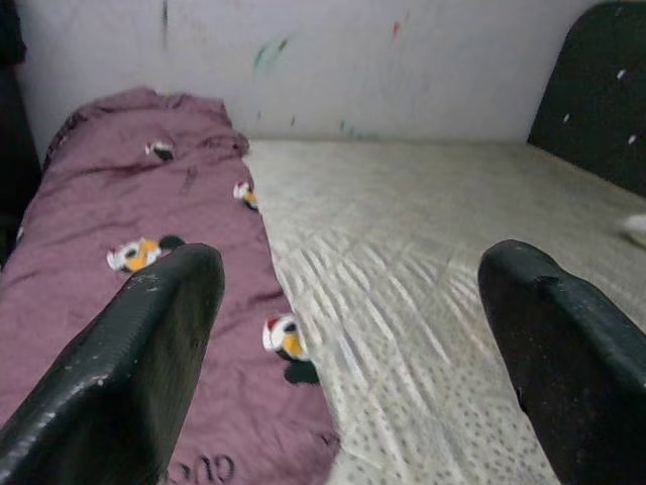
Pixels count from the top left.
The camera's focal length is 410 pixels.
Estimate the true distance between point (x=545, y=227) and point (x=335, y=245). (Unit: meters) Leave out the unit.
0.586
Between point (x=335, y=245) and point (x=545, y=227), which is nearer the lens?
point (x=335, y=245)
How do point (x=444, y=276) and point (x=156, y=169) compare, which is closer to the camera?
point (x=444, y=276)
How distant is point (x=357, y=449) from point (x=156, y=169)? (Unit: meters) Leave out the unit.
0.804
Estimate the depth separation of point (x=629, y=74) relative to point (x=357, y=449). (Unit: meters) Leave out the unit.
0.863
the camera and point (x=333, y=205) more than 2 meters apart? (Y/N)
N
